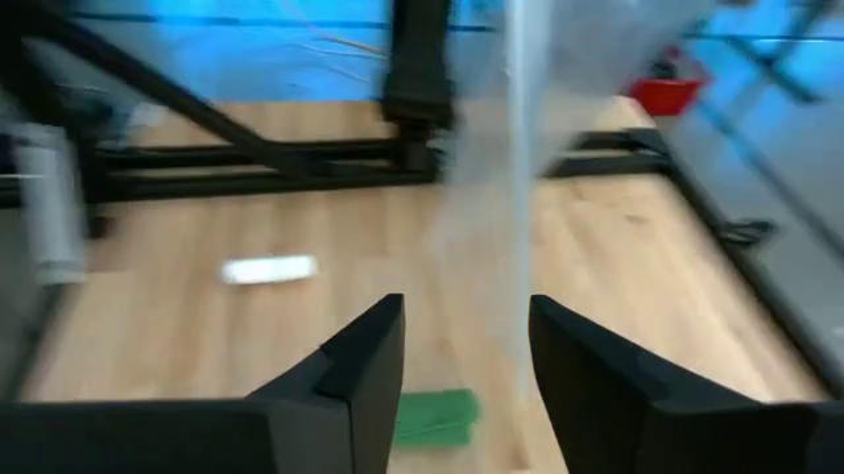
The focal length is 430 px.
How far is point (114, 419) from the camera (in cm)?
3.5
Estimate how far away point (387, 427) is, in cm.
8.3
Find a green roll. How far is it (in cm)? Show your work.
Pixel: (435, 418)
Edge pixels: (434, 391), (437, 446)
Size in the image = √((437 − 434)² + (446 − 391)²) = 55 px
Actual size ≈ 4.3 cm
Distance = focal length × actual size / size in the image = 430 × 4.3 / 55 = 33.6 cm
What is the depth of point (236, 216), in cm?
48.8
